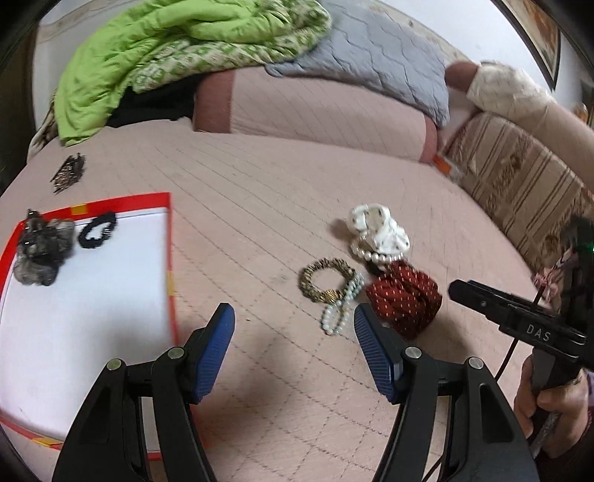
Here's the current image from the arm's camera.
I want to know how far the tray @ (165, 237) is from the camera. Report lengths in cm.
22.7
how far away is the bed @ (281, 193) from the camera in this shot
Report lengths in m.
0.341
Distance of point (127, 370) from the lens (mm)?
59
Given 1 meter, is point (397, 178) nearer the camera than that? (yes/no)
Yes.
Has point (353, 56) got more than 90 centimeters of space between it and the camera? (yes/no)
No.
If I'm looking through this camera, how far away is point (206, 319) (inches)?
7.2
